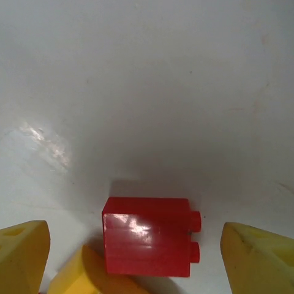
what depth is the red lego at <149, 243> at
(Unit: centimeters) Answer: 10
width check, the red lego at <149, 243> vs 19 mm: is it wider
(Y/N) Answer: Y
